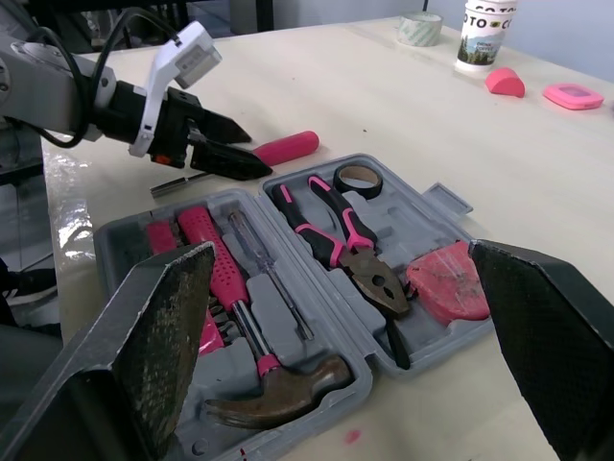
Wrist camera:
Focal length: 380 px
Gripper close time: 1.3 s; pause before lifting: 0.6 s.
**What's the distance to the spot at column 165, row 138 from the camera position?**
31.9cm

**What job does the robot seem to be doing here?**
Packing or unpacking a tool kit

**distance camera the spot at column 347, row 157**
35.2cm

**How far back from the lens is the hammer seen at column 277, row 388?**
19.1cm

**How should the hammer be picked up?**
Grip it firmly by the handle, since the head is heavy and can make it swing.

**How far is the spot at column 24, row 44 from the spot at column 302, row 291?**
26.0cm

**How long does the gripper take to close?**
1.3 s

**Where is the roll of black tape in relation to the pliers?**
The roll of black tape is next to the pliers, in the same half of the open grey case.

